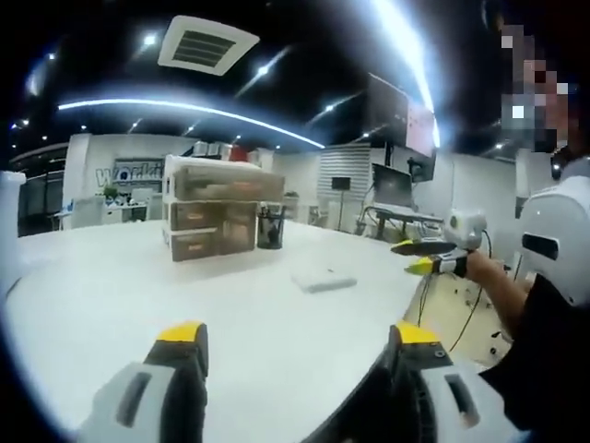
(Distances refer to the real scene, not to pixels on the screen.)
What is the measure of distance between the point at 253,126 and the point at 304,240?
4338 mm

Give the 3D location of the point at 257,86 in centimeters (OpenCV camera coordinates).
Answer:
(-66.3, -238.2, 243.3)

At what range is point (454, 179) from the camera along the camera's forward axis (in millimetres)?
3161

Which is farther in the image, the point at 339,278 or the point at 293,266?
the point at 293,266

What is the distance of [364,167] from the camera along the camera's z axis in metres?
4.491

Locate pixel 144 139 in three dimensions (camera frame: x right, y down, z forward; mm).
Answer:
(-3817, -2326, 3248)

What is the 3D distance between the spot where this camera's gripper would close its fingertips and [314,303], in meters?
0.183

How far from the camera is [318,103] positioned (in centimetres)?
298.2

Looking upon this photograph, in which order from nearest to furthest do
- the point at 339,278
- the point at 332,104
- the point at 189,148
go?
1. the point at 339,278
2. the point at 332,104
3. the point at 189,148

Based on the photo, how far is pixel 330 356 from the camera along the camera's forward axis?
180 millimetres

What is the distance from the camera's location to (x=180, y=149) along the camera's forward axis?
13.097 ft

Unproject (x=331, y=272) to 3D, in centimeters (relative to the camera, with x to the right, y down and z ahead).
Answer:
(6.9, 8.1, 40.2)

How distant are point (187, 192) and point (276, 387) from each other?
32.0cm

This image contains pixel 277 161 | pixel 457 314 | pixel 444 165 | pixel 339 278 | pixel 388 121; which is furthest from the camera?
pixel 277 161

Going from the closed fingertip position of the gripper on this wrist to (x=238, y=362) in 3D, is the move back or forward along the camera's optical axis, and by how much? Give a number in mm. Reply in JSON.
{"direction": "forward", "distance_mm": 34}

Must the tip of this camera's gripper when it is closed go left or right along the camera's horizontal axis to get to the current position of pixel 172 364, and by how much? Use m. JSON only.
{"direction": "left", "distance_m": 0.050}

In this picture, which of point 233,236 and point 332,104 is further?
point 332,104

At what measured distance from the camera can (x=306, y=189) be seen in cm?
518.2

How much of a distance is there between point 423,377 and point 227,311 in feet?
0.828

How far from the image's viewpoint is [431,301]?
1863mm

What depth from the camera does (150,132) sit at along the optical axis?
3314 mm

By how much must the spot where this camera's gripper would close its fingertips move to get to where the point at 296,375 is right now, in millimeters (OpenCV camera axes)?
(0, 84, 27)

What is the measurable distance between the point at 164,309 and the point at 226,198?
0.229 m

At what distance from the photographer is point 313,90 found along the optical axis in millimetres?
2587

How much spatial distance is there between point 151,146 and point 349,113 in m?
4.637

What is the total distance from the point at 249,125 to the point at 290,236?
4285 mm

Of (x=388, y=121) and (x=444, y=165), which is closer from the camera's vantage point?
(x=388, y=121)
